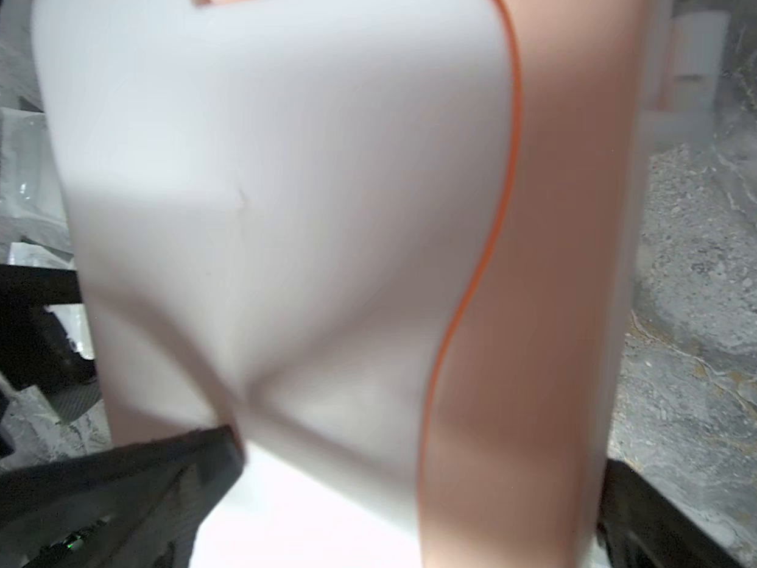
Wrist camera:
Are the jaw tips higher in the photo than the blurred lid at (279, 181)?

No.

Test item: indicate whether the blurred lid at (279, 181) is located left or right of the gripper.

I'm going with left.

